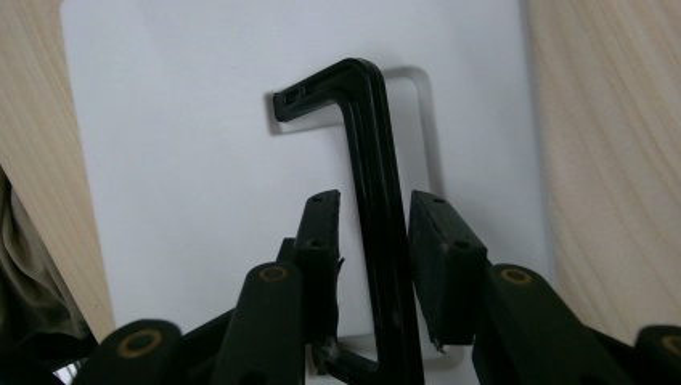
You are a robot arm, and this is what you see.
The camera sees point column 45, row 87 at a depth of 0.171 m.
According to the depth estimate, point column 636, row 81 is 0.134 m from the camera.
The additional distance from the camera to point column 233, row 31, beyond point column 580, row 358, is 0.078 m.
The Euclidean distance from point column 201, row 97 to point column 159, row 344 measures 0.100 m.
